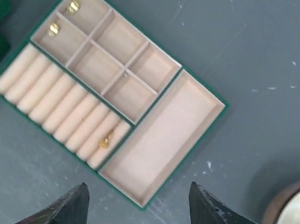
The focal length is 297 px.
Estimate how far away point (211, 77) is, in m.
0.351
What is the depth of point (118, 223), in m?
0.346
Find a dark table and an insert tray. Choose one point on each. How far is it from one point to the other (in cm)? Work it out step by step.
Dark table: pixel (297, 66), depth: about 36.2 cm
Insert tray: pixel (165, 137), depth: about 34.4 cm
Difference across the image: about 18.7 cm
Depth difference = 36.2 - 34.4 = 1.8 cm
Total distance = sqrt(difference across the image^2 + depth difference^2) = sqrt(18.7^2 + 1.8^2) = 18.8 cm
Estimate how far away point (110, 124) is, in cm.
32.2
